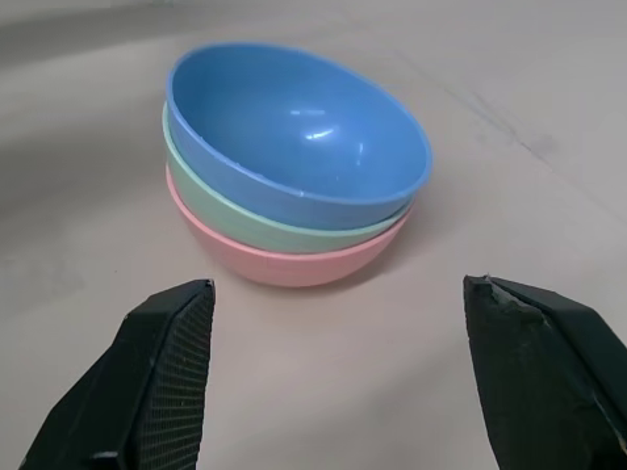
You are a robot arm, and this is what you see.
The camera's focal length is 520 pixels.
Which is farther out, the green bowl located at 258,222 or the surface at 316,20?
surface at 316,20
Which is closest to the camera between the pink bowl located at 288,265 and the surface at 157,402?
surface at 157,402
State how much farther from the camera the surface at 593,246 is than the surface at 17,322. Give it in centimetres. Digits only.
8.5
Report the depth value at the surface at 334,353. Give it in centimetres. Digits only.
27.4
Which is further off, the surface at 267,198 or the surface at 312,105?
surface at 312,105
